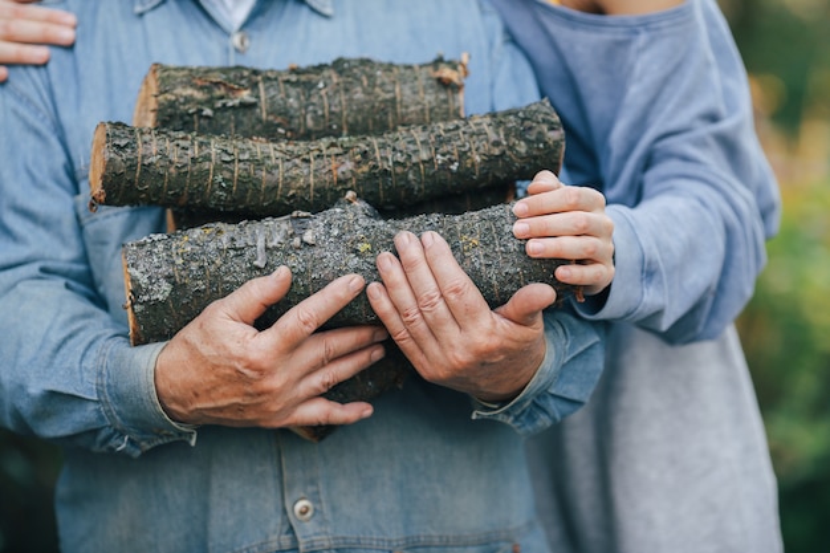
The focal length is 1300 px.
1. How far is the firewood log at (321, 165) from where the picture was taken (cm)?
102.0 cm.
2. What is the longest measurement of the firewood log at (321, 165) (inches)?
14.6 in.
